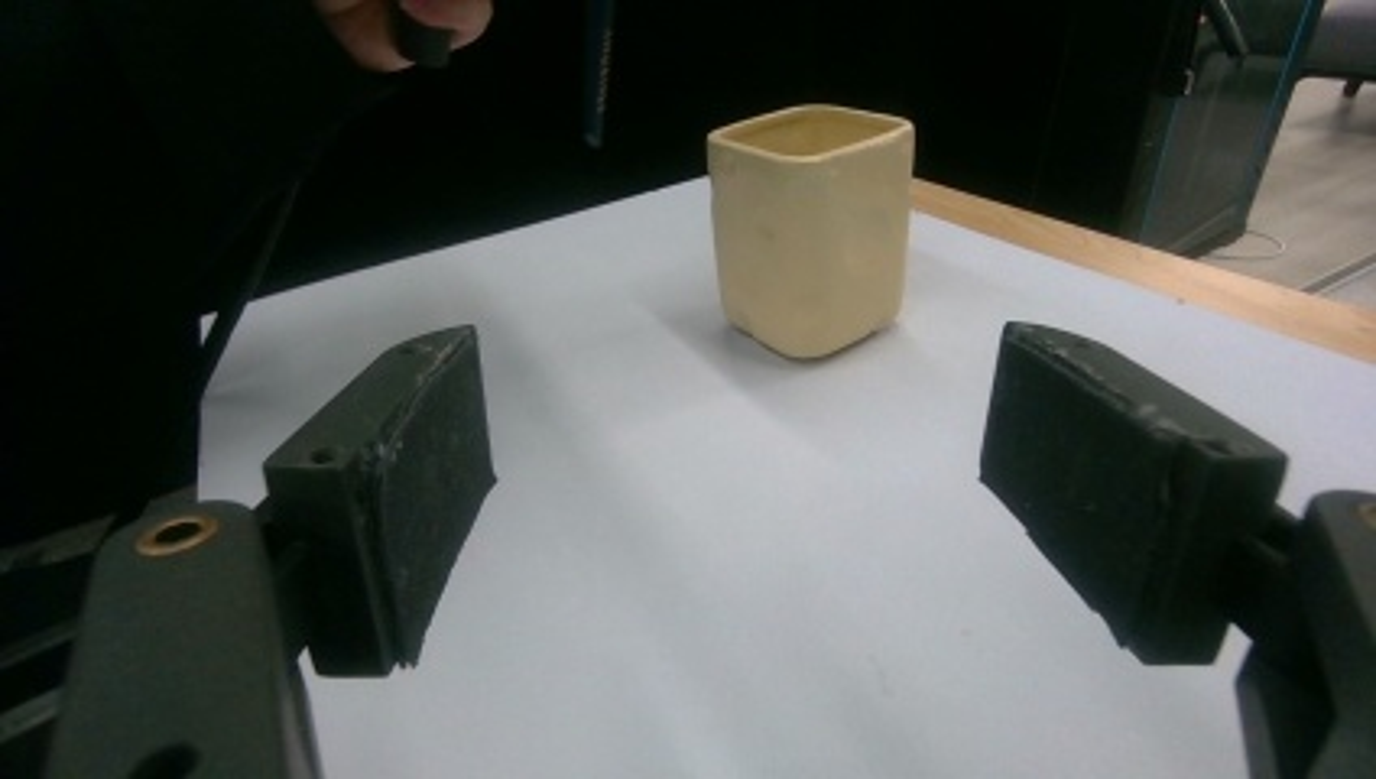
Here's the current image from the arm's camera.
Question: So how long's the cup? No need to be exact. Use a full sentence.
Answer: From one end to the other, the cup is roughly 14 cm.

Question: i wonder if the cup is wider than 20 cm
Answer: No.

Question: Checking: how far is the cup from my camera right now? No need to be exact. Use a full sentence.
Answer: From the viewpoint of this photo, the cup is 31 cm away.

